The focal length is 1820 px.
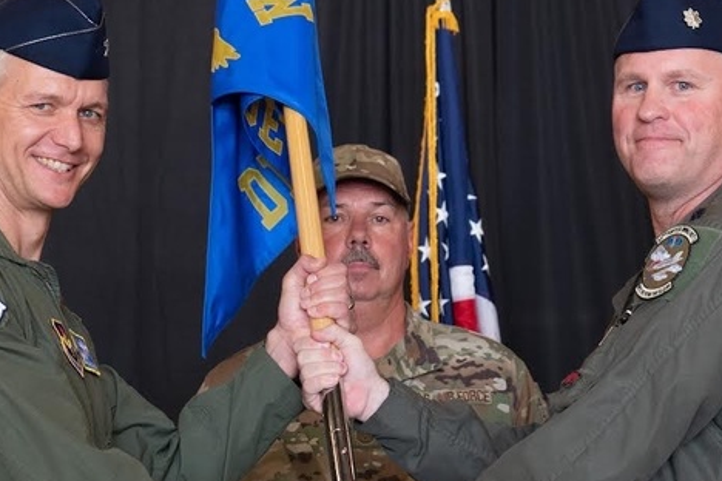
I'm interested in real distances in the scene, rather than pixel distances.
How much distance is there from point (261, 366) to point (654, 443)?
2.45ft

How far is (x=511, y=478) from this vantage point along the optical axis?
2.65 meters

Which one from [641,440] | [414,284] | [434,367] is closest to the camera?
[641,440]

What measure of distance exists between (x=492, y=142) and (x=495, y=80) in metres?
0.17

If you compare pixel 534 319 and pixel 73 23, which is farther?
pixel 534 319

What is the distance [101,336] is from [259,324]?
1.31 ft

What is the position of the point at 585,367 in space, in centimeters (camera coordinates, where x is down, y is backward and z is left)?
(19, -275, -34)

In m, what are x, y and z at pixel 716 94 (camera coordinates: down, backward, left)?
(-0.23, -2.90, -0.57)

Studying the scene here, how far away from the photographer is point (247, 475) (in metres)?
3.43

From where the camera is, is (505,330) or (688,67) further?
(505,330)

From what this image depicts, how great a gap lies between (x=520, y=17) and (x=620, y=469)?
2.32 meters

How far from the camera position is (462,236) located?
13.8 ft

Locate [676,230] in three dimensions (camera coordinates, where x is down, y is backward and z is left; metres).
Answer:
(-0.01, -2.73, -0.47)

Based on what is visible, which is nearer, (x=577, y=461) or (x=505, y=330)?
(x=577, y=461)

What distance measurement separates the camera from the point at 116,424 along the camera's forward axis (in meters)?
3.03

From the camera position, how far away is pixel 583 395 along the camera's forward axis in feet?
8.67

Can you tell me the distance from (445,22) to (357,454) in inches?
50.6

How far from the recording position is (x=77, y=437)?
2.57 meters

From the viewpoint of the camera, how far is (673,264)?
8.75ft

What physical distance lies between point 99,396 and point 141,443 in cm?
19

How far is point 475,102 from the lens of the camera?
15.3 feet

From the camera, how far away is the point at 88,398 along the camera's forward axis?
2.81 m

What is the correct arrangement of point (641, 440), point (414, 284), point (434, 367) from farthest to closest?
point (414, 284), point (434, 367), point (641, 440)
